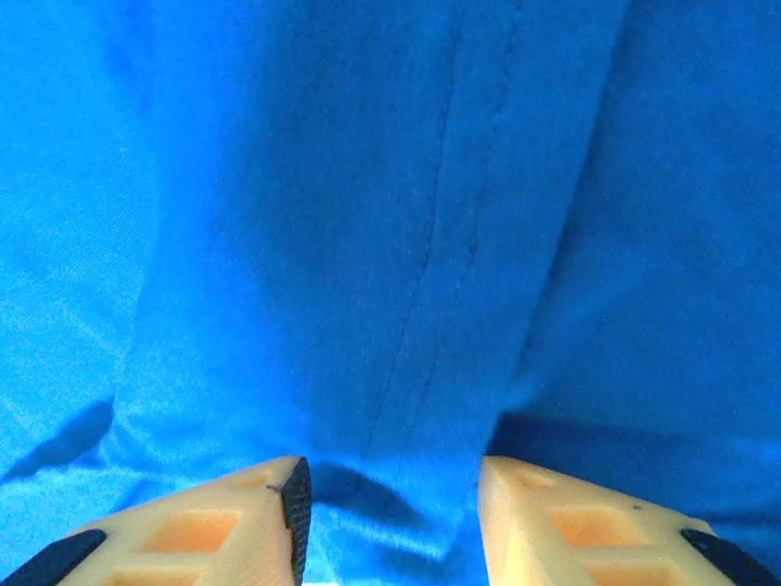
**If the gripper were to line up with the blue fabric located at <337, 232>, would it shift left or right?**
The lateral correction needed for the blue fabric located at <337, 232> is to the left.

**Need depth of the blue fabric located at <337, 232> from the camera. Report lengths in centimetres.**
Relative to the camera, the blue fabric located at <337, 232> sits at a depth of 8.8 centimeters.

**Work out whether, in its camera frame, the gripper shifts up or down to point straight at the blue fabric located at <337, 232>.**
In the wrist camera frame, the gripper points at the blue fabric located at <337, 232> by going up.

